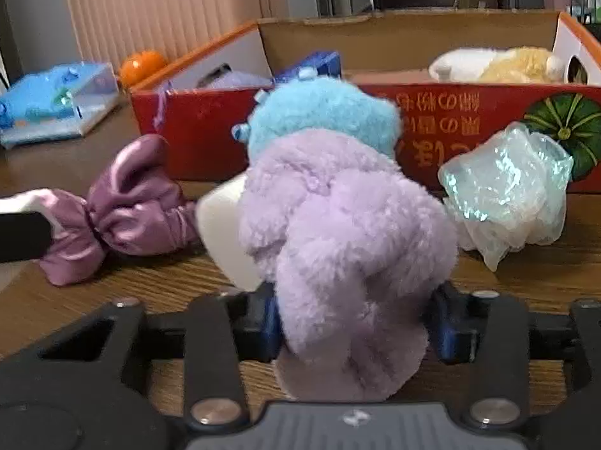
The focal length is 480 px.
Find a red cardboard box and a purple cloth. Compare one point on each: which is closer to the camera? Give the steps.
Red cardboard box: at (446, 118), depth ≈ 26.3 cm
Purple cloth: at (355, 245), depth ≈ 9.6 cm
Comparison: 9.6 < 26.3
Closer: purple cloth
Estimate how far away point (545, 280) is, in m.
0.210
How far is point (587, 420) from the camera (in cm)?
5.0
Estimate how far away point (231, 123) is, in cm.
29.7
